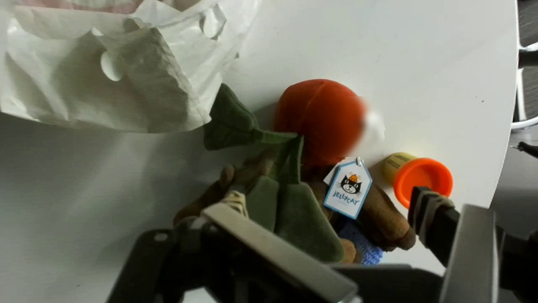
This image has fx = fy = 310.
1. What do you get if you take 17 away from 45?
Taking 17 away from 45 leaves 28.
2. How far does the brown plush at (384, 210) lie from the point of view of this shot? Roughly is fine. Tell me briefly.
30 centimetres, roughly.
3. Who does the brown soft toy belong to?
Can't tell from the photo.
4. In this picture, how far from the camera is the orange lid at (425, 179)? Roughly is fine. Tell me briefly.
The orange lid at (425, 179) sits about 29 centimetres away.
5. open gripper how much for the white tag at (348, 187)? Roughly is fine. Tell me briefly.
It's about 4 centimetres across.
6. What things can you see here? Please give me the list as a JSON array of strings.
["white plastic bag", "red-orange round plush with green leaves", "brown plush", "printed tag with a blue border", "small tub with an orange lid", "white tabletop", "black gripper"]
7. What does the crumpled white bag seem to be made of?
It looks like it is made of thin plastic.
